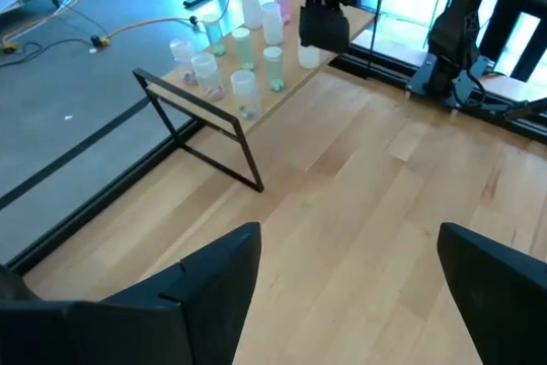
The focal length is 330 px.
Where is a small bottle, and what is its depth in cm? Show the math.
Position in the image: (271, 52)
Edge pixels: (272, 46), (275, 91)
Size in pixels = √((275 - 272)² + (91 - 46)²) = 45 px
Real size ≈ 6.5 cm
Depth = focal length · real size / size in pixels = 330 · 6.5 / 45 = 47.7 cm
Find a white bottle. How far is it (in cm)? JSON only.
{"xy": [249, 19], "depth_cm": 59.4}
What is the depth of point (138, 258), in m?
0.500
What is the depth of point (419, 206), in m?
0.553
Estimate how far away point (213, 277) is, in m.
0.072
